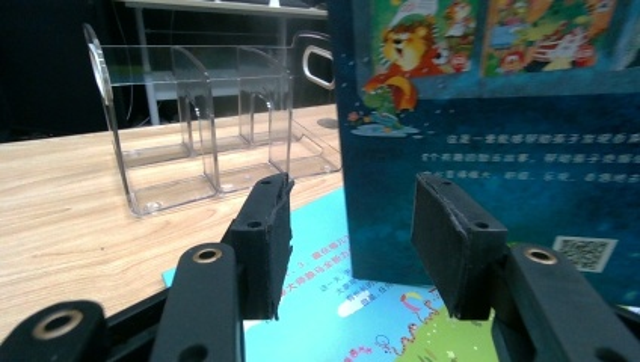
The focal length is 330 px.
Report the depth value at the point at column 409, row 175.
A) 185 millimetres
B) 95 millimetres
C) 359 millimetres
=> A
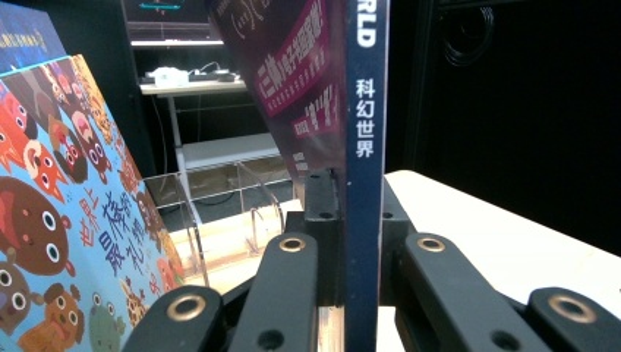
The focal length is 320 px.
Report the depth value at the point at column 35, row 223.
A) 136 millimetres
B) 206 millimetres
C) 90 millimetres
=> A
